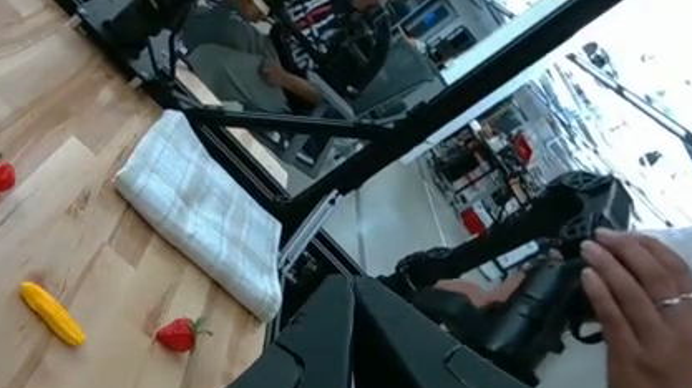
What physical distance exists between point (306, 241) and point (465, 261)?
0.244 m

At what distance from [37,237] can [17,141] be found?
110 mm

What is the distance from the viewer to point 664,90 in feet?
14.526

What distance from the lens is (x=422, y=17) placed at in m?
4.759

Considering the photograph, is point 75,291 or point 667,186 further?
point 667,186

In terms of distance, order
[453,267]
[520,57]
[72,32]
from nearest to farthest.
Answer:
[72,32] < [520,57] < [453,267]

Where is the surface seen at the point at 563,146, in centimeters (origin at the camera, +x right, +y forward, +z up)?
(186.5, 478.2, 40.5)

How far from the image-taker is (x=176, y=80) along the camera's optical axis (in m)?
0.799

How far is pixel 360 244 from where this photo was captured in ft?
11.409

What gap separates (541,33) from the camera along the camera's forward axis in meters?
0.743

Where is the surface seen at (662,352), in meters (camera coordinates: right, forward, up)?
(0.241, 0.420, -0.121)

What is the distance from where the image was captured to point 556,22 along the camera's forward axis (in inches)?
29.03

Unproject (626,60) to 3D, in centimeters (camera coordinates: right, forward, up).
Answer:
(230.4, 461.0, 110.0)

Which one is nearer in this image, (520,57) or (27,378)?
(27,378)

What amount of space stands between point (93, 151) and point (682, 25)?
4.650 meters

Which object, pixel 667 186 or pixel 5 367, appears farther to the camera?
pixel 667 186

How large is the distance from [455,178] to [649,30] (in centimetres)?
190.9

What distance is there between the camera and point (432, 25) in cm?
473.5

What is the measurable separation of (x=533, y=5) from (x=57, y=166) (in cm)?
489.1

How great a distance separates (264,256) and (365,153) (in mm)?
225

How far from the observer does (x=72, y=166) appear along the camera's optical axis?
1.765ft

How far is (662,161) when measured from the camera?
443.8 centimetres

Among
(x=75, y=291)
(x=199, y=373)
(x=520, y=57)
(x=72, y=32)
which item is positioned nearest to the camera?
(x=75, y=291)
